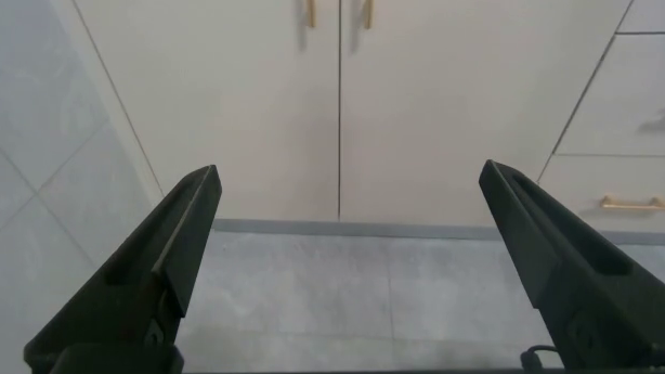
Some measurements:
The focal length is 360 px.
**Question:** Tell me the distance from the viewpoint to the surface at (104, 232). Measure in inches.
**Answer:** 24.4 inches

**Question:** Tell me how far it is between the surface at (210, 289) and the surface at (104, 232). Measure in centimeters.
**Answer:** 25.0 centimeters

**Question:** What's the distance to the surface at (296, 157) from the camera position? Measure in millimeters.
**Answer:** 670 millimeters

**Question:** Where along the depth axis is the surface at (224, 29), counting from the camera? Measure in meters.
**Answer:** 0.513 meters

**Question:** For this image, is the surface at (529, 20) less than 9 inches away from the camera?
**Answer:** no

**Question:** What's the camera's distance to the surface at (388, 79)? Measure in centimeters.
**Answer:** 56.2 centimeters

